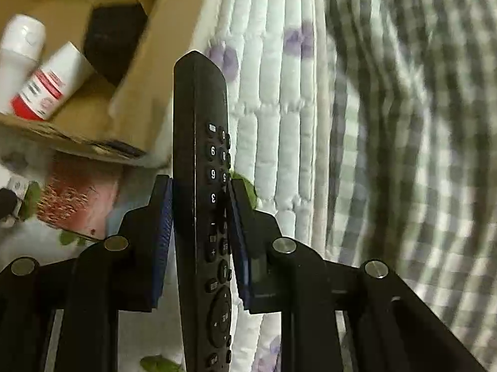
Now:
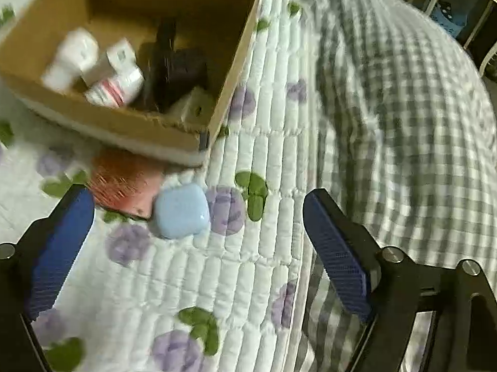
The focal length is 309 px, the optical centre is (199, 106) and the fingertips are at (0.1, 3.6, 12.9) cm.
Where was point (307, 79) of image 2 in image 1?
[314, 20]
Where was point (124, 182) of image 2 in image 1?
[75, 195]
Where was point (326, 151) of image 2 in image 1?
[347, 132]
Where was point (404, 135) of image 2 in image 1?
[464, 102]
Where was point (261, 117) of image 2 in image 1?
[247, 86]
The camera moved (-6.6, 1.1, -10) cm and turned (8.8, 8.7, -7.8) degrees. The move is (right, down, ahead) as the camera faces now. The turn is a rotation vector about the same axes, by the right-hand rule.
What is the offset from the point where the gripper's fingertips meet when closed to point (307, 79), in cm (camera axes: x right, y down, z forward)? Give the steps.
In image 1: (314, 20)
Lens distortion: large, but it mostly cancels out here
Corrected for the turn = (314, 20) rotated by (-8.8, -8.7, 7.8) degrees = (268, 84)
Disparity in x = 268 - 307 = -39 px
Pixels from centre = 268 - 199 = 69 px
Depth = (focal length * move right - pixels from centre * move ahead) / disparity = (309 * (-6.6) - 69 * (-10)) / (-39) = (-2039.4 - (-690)) / (-39) = -1349.4 / (-39) = 34.6 cm
Right of the camera: about 12.7 cm
Down from the camera: about -3.2 cm
From the fingertips = (right, down, depth) - fingertips = (12.7, -3.2, 34.6) - (0.1, 3.6, 12.9) = (12.6, -6.8, 21.7) cm
Would closing now pinch that exact spot? no
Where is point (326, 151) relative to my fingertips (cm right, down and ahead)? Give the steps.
In image 1: (347, 132)
Lens distortion: large, but it mostly cancels out here
Corrected for the turn = (347, 132) rotated by (-8.8, -8.7, 7.8) degrees = (288, 194)
Disparity in y = 194 - 151 = 43 px
Pixels from centre = 194 - 106 = 88 px
Depth = (focal length * move down - pixels from centre * move ahead) / disparity = (309 * 1.1 - 88 * (-10)) / 43 = (339.9 - (-880)) / 43 = 1219.9 / 43 = 28.4 cm
Right of the camera: about 12.5 cm
Down from the camera: about 4.5 cm
From the fingertips = (right, down, depth) - fingertips = (12.5, 4.5, 28.4) - (0.1, 3.6, 12.9) = (12.4, 0.9, 15.5) cm
Would closing now pinch that exact spot? no
